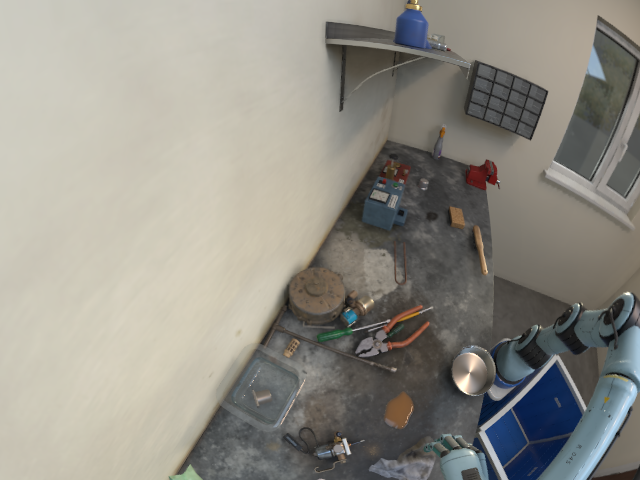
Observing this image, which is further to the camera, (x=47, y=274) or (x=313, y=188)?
(x=313, y=188)

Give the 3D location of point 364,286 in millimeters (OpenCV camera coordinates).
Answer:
(141, 147, 797)

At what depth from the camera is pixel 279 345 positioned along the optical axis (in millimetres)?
659

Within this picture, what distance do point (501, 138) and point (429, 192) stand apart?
655 millimetres

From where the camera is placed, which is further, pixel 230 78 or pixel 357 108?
pixel 357 108

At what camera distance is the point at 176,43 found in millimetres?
178

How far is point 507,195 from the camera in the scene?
1.373 m

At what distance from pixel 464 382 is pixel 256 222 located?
0.676m

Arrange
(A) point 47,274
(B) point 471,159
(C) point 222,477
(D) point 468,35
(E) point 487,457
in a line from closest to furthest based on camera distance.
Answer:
(A) point 47,274, (C) point 222,477, (E) point 487,457, (D) point 468,35, (B) point 471,159

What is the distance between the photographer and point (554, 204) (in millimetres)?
1206

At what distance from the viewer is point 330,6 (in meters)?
0.385

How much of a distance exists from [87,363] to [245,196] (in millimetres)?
338

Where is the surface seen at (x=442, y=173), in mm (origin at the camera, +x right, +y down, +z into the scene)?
(685, -372, 1290)

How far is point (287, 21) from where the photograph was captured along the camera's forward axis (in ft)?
1.004

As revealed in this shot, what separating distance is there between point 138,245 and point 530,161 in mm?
1815

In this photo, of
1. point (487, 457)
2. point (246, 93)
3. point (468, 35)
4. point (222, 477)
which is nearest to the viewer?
point (246, 93)

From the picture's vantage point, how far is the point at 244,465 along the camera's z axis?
1.399 feet

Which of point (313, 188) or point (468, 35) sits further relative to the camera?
point (468, 35)

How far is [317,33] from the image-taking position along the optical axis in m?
0.394

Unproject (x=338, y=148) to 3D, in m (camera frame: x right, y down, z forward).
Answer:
(0.056, -0.277, 0.742)

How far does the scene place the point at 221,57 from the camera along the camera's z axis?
0.786ft

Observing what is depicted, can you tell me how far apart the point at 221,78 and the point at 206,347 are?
441mm

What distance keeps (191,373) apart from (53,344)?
0.289 meters
